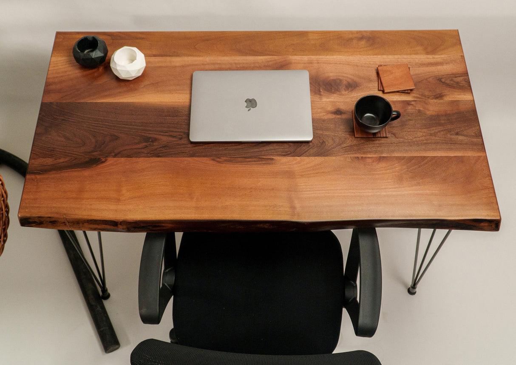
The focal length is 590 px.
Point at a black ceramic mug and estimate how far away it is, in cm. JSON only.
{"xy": [374, 113], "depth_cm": 154.0}
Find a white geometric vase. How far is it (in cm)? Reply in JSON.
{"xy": [127, 62], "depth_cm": 157.9}
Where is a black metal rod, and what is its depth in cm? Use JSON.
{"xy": [91, 295], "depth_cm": 191.0}
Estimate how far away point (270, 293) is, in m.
1.512
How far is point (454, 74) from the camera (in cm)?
158.3
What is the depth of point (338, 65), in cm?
160.2
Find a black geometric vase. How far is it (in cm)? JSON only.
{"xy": [89, 51], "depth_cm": 156.1}
